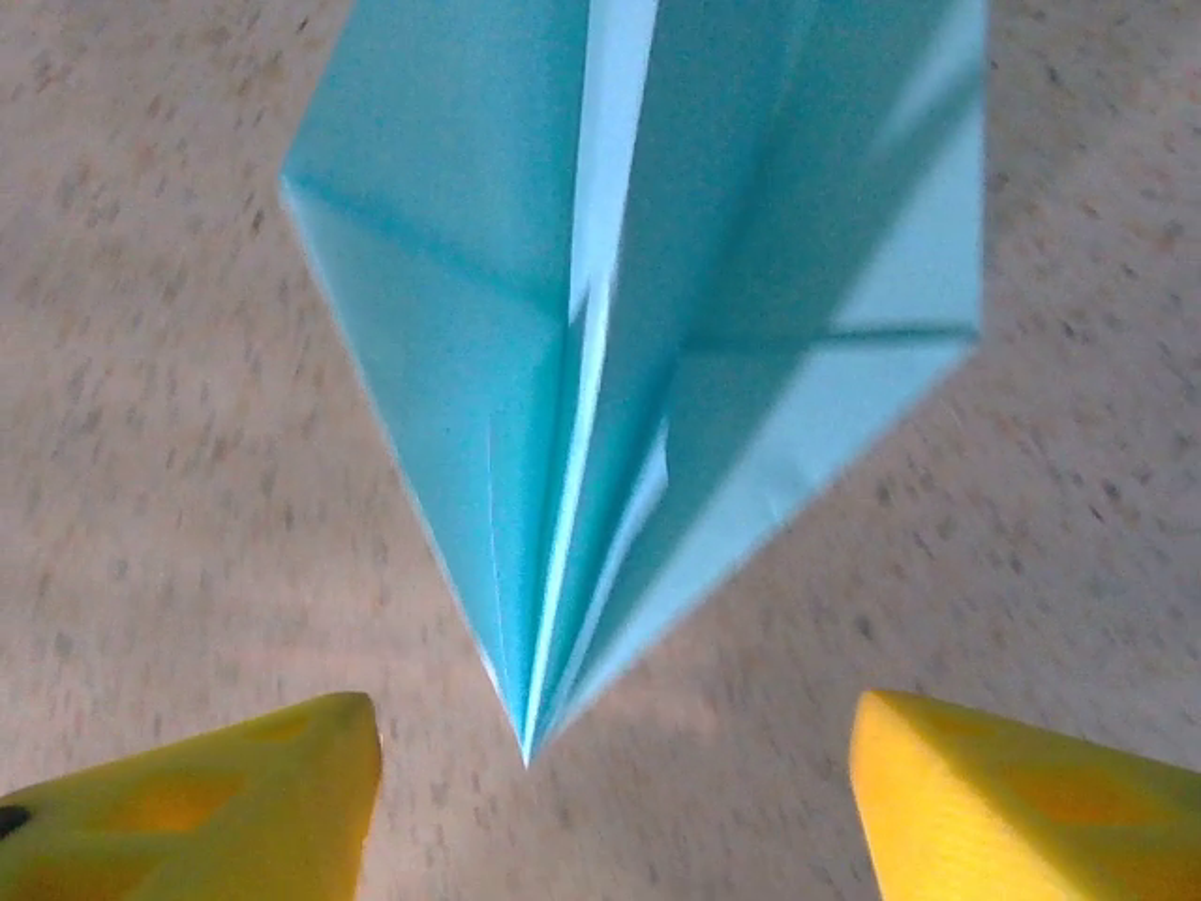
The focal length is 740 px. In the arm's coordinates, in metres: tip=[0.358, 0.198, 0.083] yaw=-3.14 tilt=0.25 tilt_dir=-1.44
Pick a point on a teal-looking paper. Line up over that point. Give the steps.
Teal-looking paper: pixel (644, 252)
Where the gripper would land: (621, 578)
Offset right in the image ≈ 0.004 m
Offset up in the image ≈ 0.062 m
Image right, in the arm's axes = (cos(yaw), sin(yaw)) = (cos(-3.14), sin(-3.14)) = (-1.000, -0.002)
Image up, in the arm's axes = (-sin(yaw), cos(yaw)) = (0.002, -1.000)
Move = offset right × image right + offset up × image up = 0.004 × (-1.000, -0.002) + 0.062 × (0.002, -1.000) = (-0.004, -0.062) m
Target = tip + move = (0.358, 0.198) + (-0.004, -0.062) = (0.354, 0.136) m
Length of the move = √((-0.004)² + (-0.062)²) = 0.062 m
Lined up already (within 0.02 m)? 0.062 ≥ 0.02, so no
